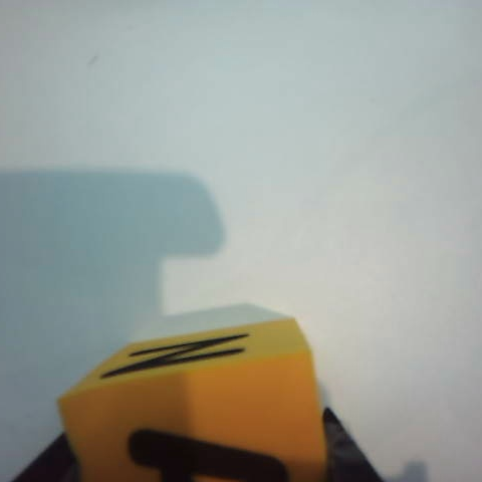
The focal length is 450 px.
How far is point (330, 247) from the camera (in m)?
0.138
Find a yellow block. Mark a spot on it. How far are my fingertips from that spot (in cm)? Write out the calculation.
Where the fingertips would meet: pixel (211, 425), depth: about 9.5 cm
Yellow block: pixel (219, 404), depth: about 8.5 cm
Ahead = object depth - fingertip depth = 8.5 - 9.5 = -1.0 cm
Right of the fingertips: about 0.3 cm
Down from the fingertips: about -0.8 cm
Straight-line distance = sqrt(ahead^2 + right^2 + down^2) = sqrt((-1.0)^2 + 0.3^2 + (-0.8)^2) = 1.3 cm
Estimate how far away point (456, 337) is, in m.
0.137
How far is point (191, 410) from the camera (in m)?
0.085
